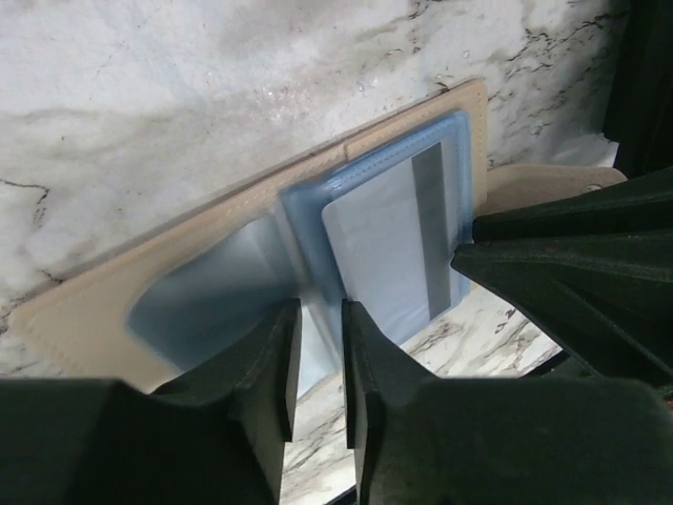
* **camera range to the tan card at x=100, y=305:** 11.7 cm
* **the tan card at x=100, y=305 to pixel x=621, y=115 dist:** 21.8 cm
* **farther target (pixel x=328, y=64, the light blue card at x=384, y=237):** the light blue card at x=384, y=237
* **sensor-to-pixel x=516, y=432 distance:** 3.1 cm
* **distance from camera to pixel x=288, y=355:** 12.5 cm
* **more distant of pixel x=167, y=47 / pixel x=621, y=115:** pixel x=621, y=115
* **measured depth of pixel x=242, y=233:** 12.7 cm
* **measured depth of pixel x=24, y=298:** 10.7 cm
